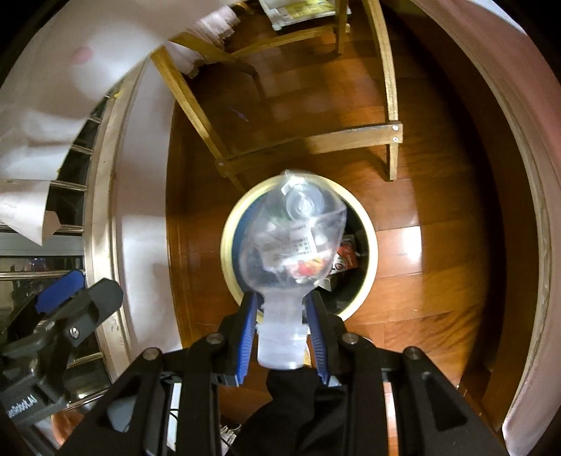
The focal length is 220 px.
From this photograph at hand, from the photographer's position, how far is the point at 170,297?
0.596m

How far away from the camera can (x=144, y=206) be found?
0.533 m

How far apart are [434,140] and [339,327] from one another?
0.619 m

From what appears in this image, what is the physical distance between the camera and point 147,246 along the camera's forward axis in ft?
1.742

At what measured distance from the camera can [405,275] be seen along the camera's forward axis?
1.539 feet

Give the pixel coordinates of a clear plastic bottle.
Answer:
(290, 231)

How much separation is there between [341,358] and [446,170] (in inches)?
23.72

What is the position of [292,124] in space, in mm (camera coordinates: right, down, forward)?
(36, -353, 581)

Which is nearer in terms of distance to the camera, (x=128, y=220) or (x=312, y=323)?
(x=312, y=323)

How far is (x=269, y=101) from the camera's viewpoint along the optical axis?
60.5 cm

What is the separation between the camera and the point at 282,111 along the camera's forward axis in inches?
23.26

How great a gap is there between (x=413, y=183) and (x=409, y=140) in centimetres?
12.6

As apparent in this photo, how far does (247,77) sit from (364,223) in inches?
29.12

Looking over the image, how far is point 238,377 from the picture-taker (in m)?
0.066

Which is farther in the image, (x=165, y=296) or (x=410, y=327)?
(x=165, y=296)

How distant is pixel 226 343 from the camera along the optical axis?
7.7 cm

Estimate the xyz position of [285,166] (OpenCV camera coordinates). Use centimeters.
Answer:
(1.2, -20.8, 57.0)

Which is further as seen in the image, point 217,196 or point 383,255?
point 217,196

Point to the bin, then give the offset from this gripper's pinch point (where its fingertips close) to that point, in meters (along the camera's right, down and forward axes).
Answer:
(373, 252), offset (0.124, -0.021, 0.143)
